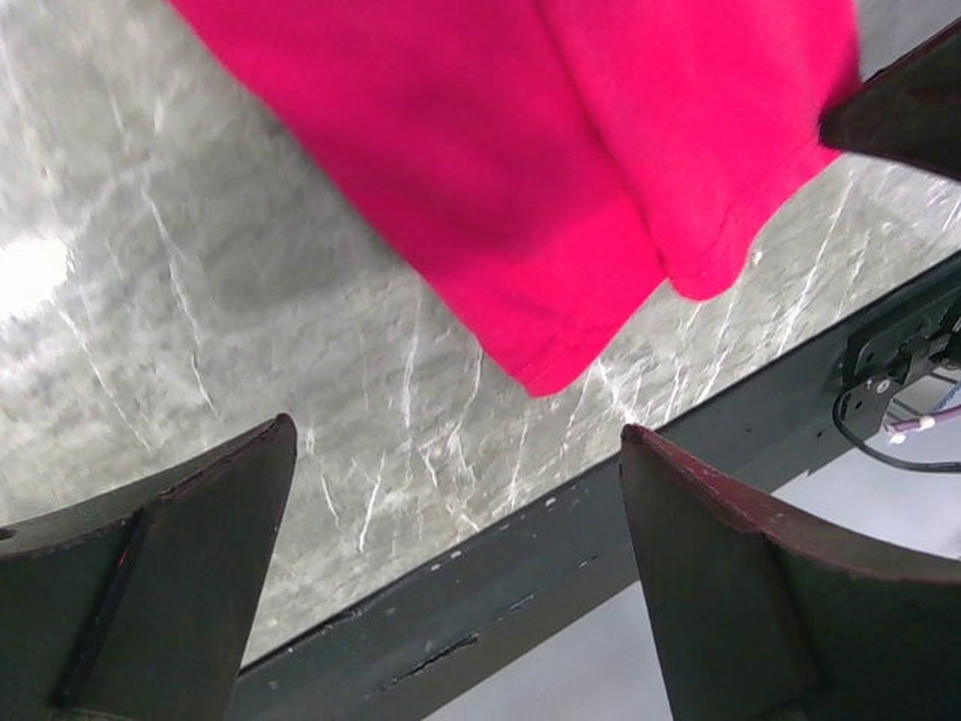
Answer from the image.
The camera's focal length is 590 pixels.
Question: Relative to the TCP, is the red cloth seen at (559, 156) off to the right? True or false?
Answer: true

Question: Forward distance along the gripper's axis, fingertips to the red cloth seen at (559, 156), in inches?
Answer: 3.6 in

